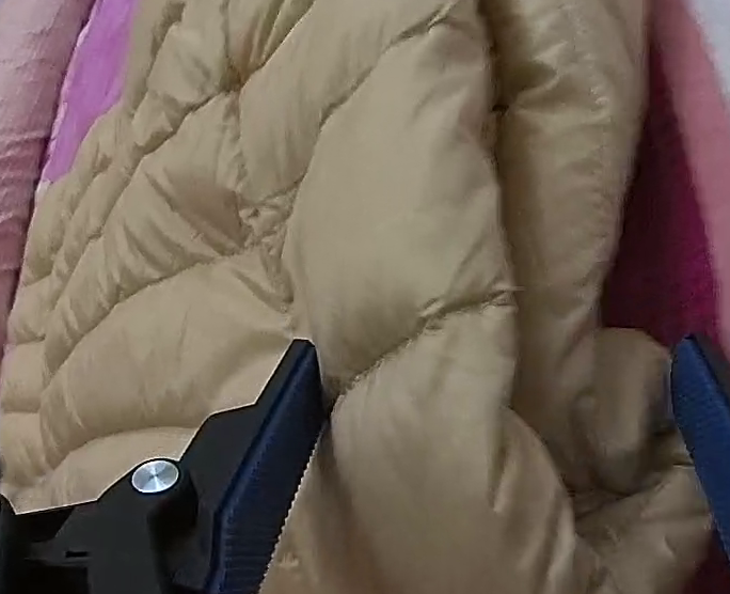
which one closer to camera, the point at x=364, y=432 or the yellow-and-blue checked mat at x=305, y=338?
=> no yellow-and-blue checked mat visible
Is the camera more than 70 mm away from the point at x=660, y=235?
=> yes
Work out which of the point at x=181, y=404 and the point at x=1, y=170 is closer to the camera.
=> point at x=181, y=404
